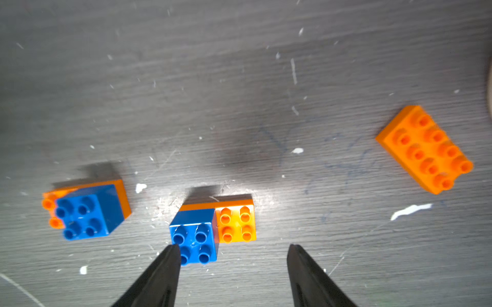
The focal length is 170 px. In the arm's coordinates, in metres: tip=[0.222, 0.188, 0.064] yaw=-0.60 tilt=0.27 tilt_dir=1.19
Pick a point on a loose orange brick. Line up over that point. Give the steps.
Loose orange brick: pixel (425, 149)
Going straight down, the gripper lands at: (243, 213)
Gap right in the picture ≈ 0.128 m
Gap up in the picture ≈ 0.048 m
Picture right, in the arm's axes = (cos(yaw), sin(yaw)) = (cos(-0.60), sin(-0.60)) = (0.825, -0.565)
Picture up, in the arm's axes = (-sin(yaw), cos(yaw)) = (0.565, 0.825)
Move = gap right · picture right + gap up · picture up = 0.128 · (0.825, -0.565) + 0.048 · (0.565, 0.825) = (0.133, -0.033) m
Goal = tip + move = (0.222, 0.188) + (0.133, -0.033) = (0.355, 0.155) m
Length of the move = √(0.133² + (-0.033)²) = 0.137 m
Lined up before the move (within 0.02 m)? 0.137 ≥ 0.02, so no
